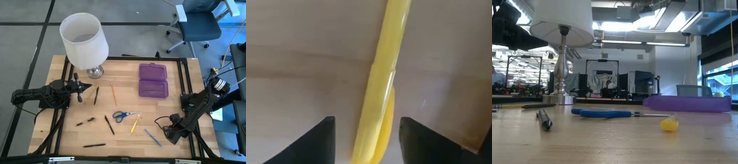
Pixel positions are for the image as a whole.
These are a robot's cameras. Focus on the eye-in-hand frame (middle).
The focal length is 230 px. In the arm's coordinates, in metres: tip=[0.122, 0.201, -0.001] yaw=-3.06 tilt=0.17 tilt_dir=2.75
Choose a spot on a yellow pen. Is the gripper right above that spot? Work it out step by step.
Yellow pen: pixel (383, 80)
Spot straight below the gripper: (364, 111)
Gap right in the picture ≈ 0.009 m
Gap up in the picture ≈ 0.017 m
Picture right, in the arm's axes = (cos(yaw), sin(yaw)) = (cos(-3.06), sin(-3.06)) = (-0.997, -0.082)
Picture up, in the arm's axes = (-sin(yaw), cos(yaw)) = (0.082, -0.997)
Move = gap right × picture right + gap up × picture up = 0.009 × (-0.997, -0.082) + 0.017 × (0.082, -0.997) = (-0.008, -0.018) m
New position = tip + move = (0.122, 0.201) + (-0.008, -0.018) = (0.114, 0.183) m
Length of the move = √((-0.008)² + (-0.018)²) = 0.01970 m
Lined up (within 0.02 m)? 0.01970 < 0.02, so yes
